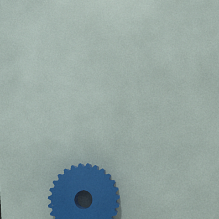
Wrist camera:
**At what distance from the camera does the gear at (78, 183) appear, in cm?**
17.8 cm

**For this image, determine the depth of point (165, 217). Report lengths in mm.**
183 mm

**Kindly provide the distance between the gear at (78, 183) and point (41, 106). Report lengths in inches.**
2.1 in

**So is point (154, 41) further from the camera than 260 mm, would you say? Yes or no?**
No

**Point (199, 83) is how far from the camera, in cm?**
19.8 cm

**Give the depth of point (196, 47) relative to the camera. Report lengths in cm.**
20.3 cm

